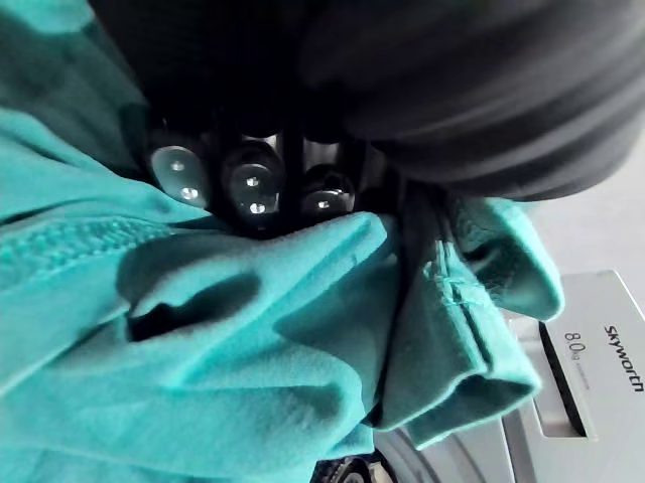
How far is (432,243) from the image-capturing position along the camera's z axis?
6.9cm

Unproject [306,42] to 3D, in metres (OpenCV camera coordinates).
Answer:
(-0.004, -0.039, 0.056)

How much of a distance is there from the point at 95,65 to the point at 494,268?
0.349 ft

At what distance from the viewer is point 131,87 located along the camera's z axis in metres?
0.08

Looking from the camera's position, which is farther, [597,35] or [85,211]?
[85,211]

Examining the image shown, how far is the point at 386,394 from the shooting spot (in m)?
0.07

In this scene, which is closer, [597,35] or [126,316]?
[597,35]

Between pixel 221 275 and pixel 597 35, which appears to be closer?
pixel 597 35

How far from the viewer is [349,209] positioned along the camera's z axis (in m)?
0.07

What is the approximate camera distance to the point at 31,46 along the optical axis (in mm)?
69

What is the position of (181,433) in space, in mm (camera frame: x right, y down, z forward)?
(-30, 37, 62)

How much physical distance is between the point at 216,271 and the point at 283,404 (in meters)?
0.03

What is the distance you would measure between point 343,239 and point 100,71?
7.2 centimetres

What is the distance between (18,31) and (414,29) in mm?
89

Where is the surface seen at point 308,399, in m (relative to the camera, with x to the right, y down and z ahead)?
(-0.004, 0.031, 0.064)

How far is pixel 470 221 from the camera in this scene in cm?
6.9

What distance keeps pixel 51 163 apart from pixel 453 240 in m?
0.09

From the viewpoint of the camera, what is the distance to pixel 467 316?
0.200 feet

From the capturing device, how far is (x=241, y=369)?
6.2 centimetres

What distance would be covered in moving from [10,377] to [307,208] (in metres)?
0.07

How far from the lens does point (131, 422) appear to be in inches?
2.42
